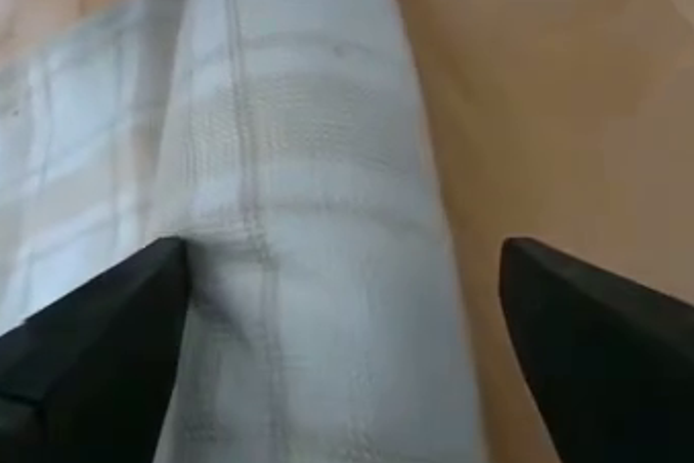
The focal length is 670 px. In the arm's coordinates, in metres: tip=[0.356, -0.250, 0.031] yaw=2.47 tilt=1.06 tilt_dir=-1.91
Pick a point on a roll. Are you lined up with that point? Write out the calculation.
Roll: at (297, 158)
Where the gripper would land if lowered vertically: (343, 280)
Offset right in the image ≈ -0.004 m
Offset up in the image ≈ 0.023 m
Image right, in the arm's axes = (cos(yaw), sin(yaw)) = (cos(2.47), sin(2.47)) = (-0.783, 0.622)
Image up, in the arm's axes = (-sin(yaw), cos(yaw)) = (-0.622, -0.783)
Move = offset right × image right + offset up × image up = -0.004 × (-0.783, 0.622) + 0.023 × (-0.622, -0.783) = (-0.011, -0.020) m
New position = tip + move = (0.356, -0.250) + (-0.011, -0.020) = (0.345, -0.270) m
Length of the move = √((-0.011)² + (-0.020)²) = 0.023 m
Lined up (within 0.02 m)? 0.023 ≥ 0.02, so no
